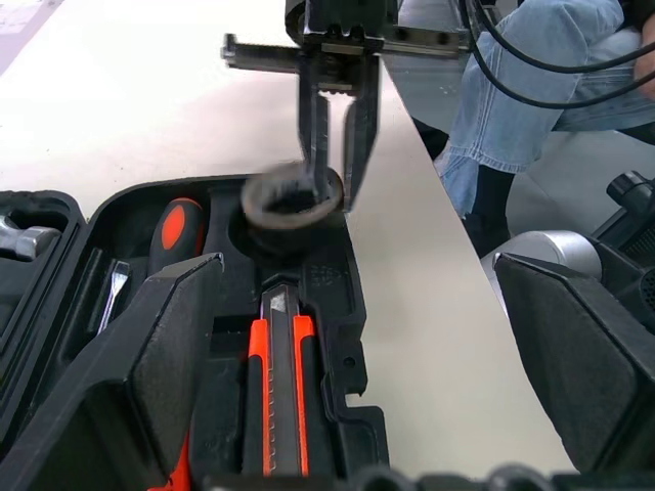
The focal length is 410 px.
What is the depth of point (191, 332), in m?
0.080
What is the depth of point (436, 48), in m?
0.192
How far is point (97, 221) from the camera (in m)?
0.223
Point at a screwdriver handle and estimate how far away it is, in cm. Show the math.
Position in the image: (178, 235)
Edge pixels: (153, 233), (202, 242)
Size in the image = sqrt((202 - 153)^2 + (242 - 233)^2) = 50 px
Physical size ≈ 2.6 cm
Distance from the camera = focal length * physical size / size in the image = 410 * 2.6 / 50 = 21.3 cm
